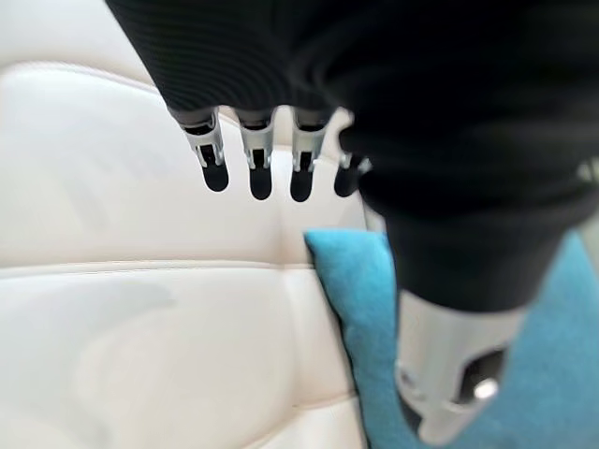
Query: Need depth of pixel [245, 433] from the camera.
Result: Roughly 29 centimetres.
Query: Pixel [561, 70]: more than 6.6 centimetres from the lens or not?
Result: No.
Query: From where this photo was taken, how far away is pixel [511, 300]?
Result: Roughly 6 centimetres.
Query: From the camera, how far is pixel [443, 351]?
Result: Roughly 7 centimetres.
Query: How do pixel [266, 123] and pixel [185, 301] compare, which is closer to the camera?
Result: Pixel [266, 123].
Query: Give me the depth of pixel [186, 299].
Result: Roughly 28 centimetres.
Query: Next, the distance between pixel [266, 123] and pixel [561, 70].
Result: Roughly 12 centimetres.
